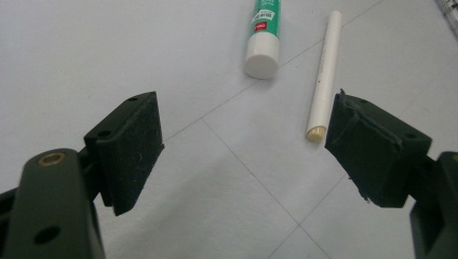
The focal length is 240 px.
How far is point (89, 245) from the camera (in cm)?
4.6
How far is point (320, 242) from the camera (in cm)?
12.9
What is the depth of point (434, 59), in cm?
21.5
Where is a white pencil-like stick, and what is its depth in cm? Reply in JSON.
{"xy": [320, 111], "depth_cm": 16.3}
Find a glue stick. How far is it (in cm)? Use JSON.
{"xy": [263, 49], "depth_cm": 17.1}
